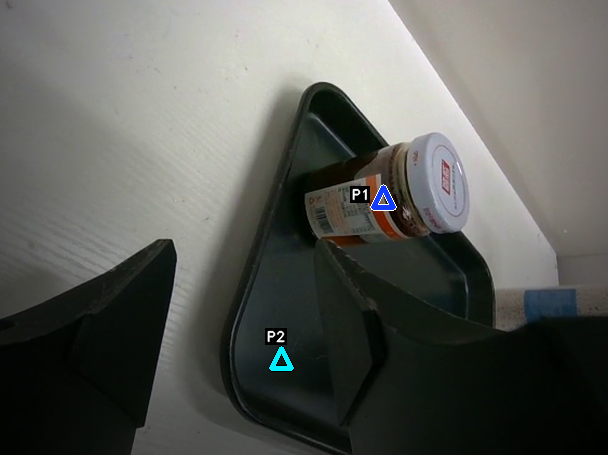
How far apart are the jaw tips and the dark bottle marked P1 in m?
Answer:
0.131 m.
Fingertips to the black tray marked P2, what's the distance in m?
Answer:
0.138 m.
